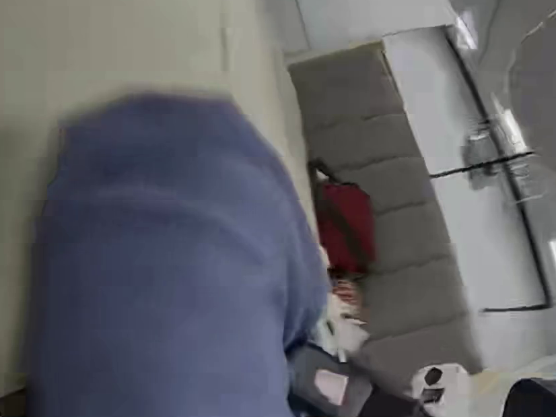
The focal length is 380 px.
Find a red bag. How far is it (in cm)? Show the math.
Location: (343, 209)
Endpoints: (339, 179), (353, 274)
Size in pixels = √((353 − 339)² + (274 − 179)²) = 96 px
Physical size ≈ 24.9 cm
Depth = focal length × physical size ÷ size in pixels = 380 × 24.9 ÷ 96 = 98.6 cm
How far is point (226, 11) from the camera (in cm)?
43.2
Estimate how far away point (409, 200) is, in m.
1.041
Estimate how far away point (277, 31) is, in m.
2.846
